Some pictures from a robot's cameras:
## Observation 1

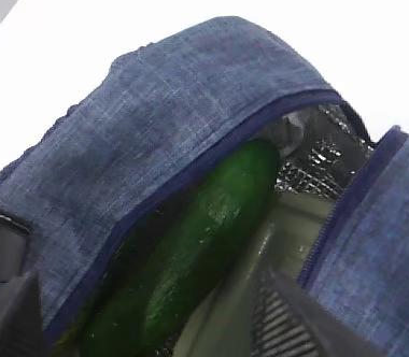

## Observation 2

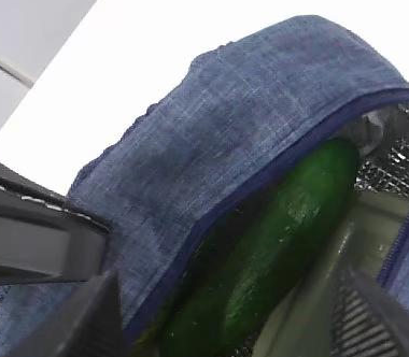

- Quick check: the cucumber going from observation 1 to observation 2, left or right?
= right
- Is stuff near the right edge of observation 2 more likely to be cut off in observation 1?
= no
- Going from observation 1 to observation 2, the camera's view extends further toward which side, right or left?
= left
